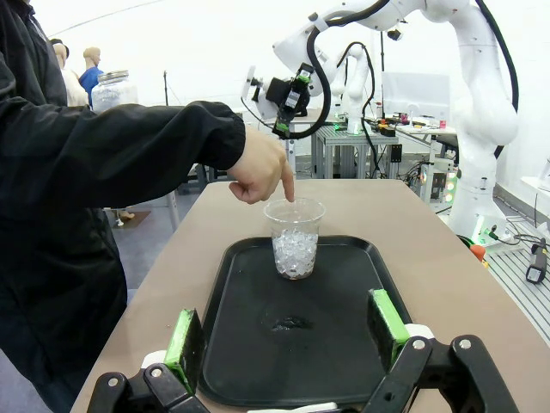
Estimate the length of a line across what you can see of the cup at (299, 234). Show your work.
Actual size ≈ 11.7 cm
Edges: (292, 201), (308, 275)
Apparent size = √((308 − 292)² + (275 − 201)²) = 76 px
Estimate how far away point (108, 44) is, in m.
3.590
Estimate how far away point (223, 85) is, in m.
3.756
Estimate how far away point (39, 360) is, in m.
0.356
